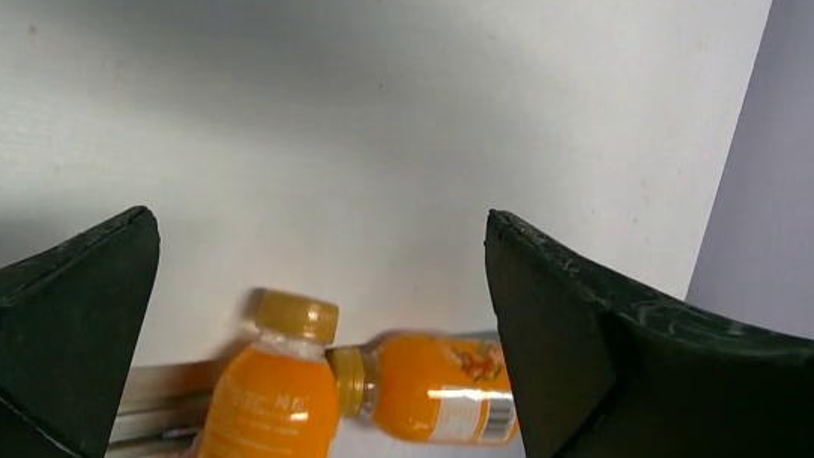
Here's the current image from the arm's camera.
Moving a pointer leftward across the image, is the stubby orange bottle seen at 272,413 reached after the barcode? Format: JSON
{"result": "yes"}
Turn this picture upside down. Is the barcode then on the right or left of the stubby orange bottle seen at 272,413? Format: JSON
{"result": "left"}
